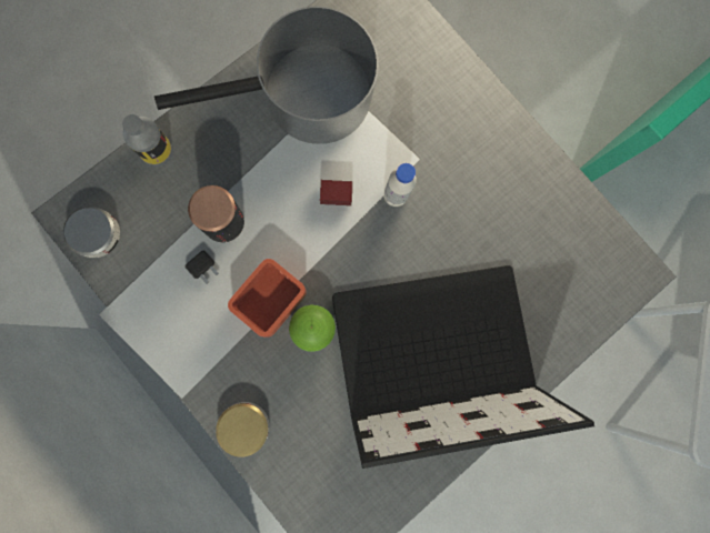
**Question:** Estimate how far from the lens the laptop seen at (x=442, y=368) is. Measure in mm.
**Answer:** approx. 964 mm

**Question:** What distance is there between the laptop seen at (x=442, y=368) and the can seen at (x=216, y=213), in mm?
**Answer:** approx. 459 mm

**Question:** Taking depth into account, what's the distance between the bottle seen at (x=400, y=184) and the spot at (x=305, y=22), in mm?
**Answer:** approx. 338 mm

